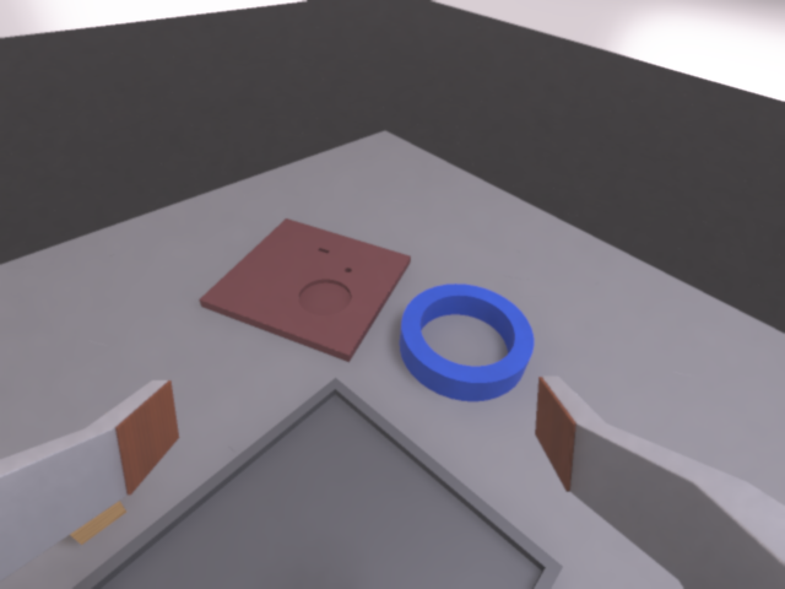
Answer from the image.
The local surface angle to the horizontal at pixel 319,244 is 3°.
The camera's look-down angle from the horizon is 43°.
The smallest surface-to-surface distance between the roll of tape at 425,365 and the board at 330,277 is 2.5 centimetres.
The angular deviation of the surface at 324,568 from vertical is 90°.
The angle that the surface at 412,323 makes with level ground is 0°.
